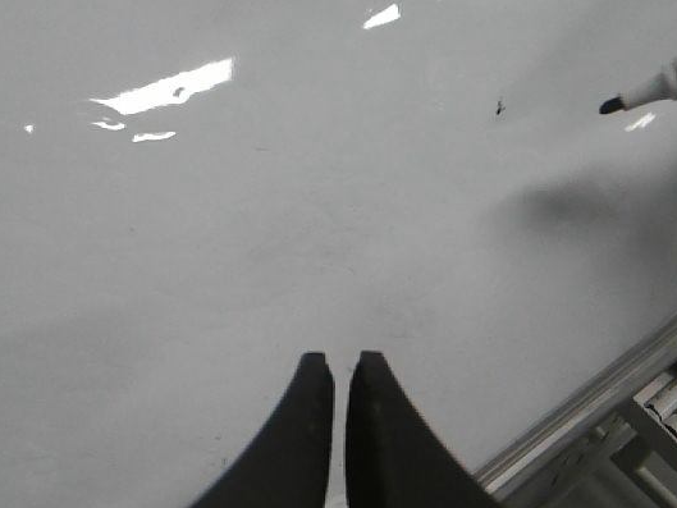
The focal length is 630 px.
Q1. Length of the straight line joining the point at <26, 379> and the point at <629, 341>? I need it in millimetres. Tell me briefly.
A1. Looks like 250 mm.

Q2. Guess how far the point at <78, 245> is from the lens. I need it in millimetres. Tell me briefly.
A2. Close to 180 mm.

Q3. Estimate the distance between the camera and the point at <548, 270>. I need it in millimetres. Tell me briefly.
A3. It's about 266 mm away.

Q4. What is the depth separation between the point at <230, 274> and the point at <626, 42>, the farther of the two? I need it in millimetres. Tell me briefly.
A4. Looks like 70 mm.

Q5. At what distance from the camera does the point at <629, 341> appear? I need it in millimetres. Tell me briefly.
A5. The camera is 297 mm from the point at <629, 341>.

